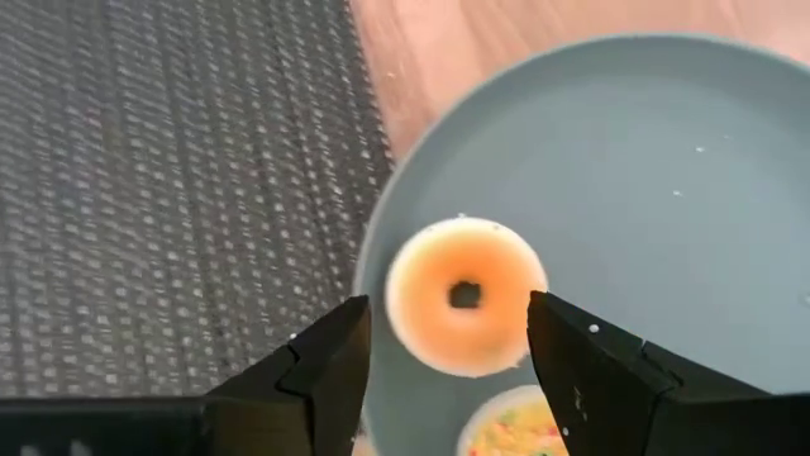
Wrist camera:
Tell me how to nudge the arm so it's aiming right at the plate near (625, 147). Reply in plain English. Shift 0.070 meters to the right and 0.033 meters up.
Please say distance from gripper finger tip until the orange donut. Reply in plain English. Around 0.020 meters, I'd say.
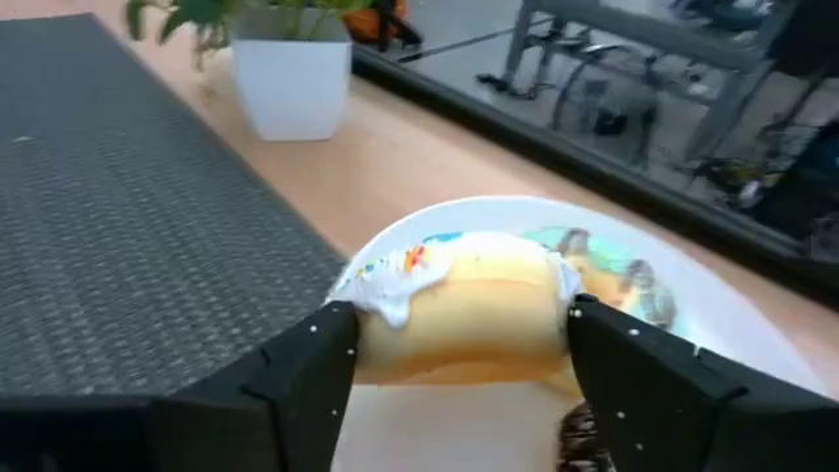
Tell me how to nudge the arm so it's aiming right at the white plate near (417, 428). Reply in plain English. Shift 0.012 meters to the left and 0.060 meters down.
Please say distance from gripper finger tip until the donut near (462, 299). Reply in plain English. Around 0.017 meters, I'd say.
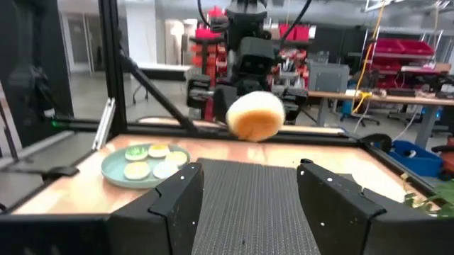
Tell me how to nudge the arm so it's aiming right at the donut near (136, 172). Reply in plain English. Shift 0.191 meters to the left and 0.183 meters down.
